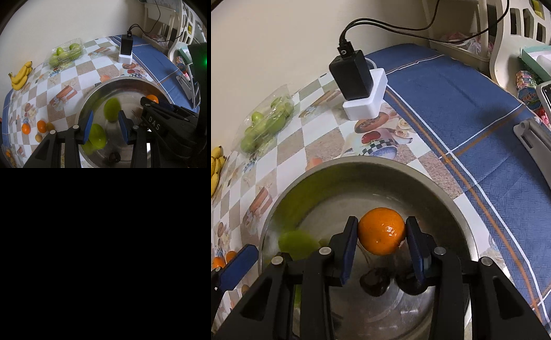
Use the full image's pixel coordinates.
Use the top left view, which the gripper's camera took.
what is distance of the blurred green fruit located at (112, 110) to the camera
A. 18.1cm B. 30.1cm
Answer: A
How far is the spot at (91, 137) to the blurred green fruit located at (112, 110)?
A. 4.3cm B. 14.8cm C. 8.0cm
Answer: C
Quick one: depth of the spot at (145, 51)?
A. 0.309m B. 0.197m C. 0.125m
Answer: A
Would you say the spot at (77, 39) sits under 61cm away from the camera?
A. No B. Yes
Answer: B
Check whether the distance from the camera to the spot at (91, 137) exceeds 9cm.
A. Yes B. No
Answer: A
